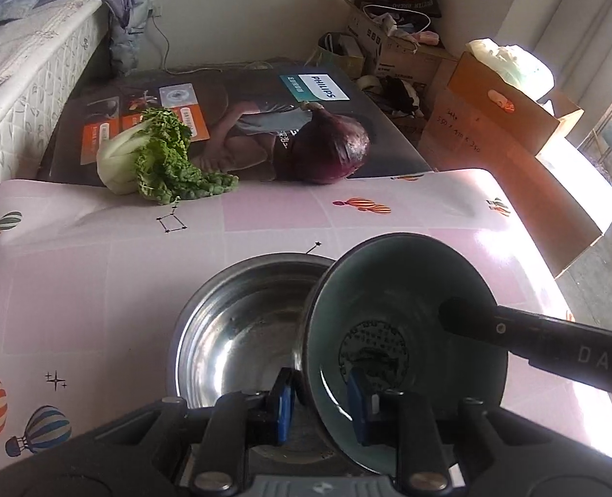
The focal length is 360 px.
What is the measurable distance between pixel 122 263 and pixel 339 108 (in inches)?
17.71

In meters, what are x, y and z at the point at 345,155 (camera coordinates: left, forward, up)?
(-0.045, 0.413, 0.109)

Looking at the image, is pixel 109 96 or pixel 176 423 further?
pixel 109 96

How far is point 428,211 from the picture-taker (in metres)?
0.39

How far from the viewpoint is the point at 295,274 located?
0.828ft

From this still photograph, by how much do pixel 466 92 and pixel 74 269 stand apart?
910mm

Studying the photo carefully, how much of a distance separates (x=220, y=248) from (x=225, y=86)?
39.8 cm

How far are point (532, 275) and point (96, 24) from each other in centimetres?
136.1

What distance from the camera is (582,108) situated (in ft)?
3.14

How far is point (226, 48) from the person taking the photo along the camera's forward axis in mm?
1424

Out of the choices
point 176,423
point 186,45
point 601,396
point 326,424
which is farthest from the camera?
point 186,45

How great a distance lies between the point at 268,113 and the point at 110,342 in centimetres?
42.3

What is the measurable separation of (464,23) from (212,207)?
4.387 feet

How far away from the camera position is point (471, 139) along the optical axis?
87.1 centimetres

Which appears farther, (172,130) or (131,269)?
(172,130)

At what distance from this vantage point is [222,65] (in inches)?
56.70

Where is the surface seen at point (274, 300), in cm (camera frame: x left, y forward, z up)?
(2.2, 24.8, -3.5)

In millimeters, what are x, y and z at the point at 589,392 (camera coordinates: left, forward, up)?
(-308, 281, -146)

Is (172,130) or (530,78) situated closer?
(172,130)

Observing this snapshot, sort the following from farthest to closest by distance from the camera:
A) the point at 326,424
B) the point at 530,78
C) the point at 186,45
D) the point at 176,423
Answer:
1. the point at 186,45
2. the point at 530,78
3. the point at 326,424
4. the point at 176,423

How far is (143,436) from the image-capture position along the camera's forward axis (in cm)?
7.4

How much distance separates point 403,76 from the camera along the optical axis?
132.9cm

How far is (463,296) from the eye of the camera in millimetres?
178
